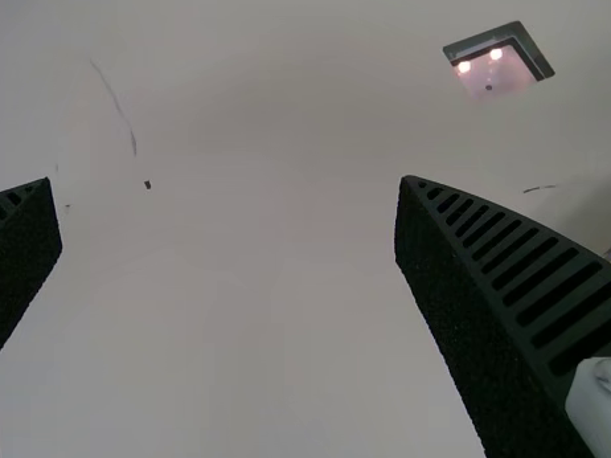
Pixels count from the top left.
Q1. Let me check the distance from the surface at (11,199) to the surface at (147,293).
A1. 8.9in.

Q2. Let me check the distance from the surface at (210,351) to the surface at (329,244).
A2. 3.9in.

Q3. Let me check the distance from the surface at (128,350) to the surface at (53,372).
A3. 1.9in.

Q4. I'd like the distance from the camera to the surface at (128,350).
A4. 12.4in.

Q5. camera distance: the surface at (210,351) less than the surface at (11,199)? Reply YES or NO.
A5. NO.

